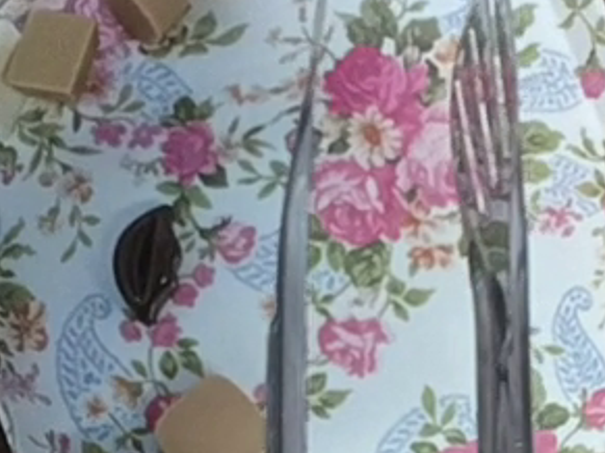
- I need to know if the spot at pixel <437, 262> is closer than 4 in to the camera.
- nope
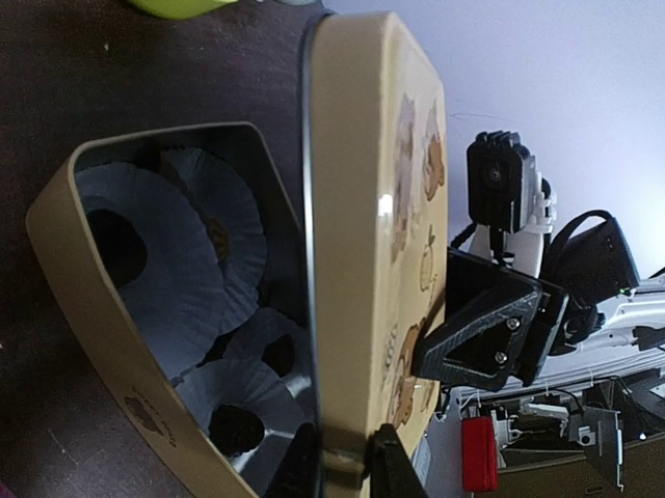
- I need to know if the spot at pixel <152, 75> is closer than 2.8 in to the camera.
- nope
